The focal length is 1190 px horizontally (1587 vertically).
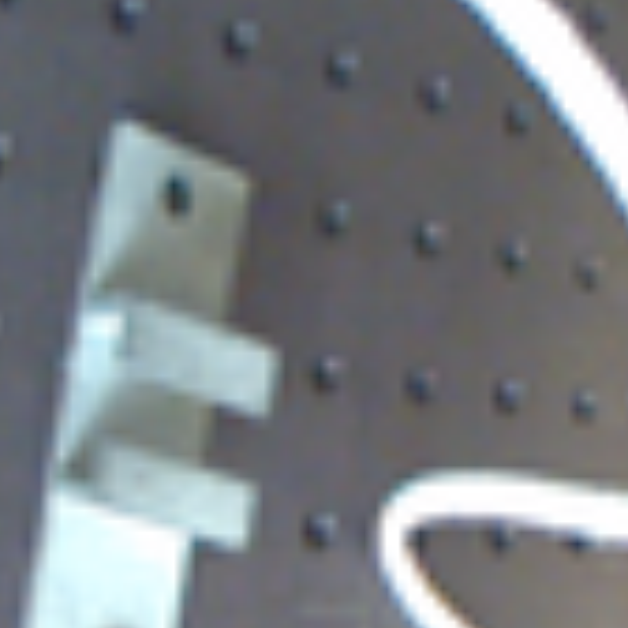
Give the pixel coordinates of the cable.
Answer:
(499, 16)

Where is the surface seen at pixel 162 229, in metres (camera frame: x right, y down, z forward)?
(-0.029, -0.012, 0.228)

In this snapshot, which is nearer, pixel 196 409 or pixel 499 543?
pixel 196 409

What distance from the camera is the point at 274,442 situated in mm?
242

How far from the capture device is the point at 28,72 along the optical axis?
0.218 m

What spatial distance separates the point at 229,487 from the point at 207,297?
3.7cm

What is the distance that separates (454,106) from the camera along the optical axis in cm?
26.8

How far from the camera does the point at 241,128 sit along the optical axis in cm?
24.0

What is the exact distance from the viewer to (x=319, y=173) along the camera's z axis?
0.819 feet

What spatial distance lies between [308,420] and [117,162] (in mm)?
57

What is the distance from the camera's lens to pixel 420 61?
0.866ft

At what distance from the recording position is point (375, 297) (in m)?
0.256

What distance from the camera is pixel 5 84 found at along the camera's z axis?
215 millimetres

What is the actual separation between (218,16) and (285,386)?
5.8 centimetres

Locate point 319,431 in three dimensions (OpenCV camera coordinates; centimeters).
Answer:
(0.1, 1.8, 24.7)

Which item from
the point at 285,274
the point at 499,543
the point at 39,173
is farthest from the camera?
the point at 499,543

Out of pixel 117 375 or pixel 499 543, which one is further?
pixel 499 543
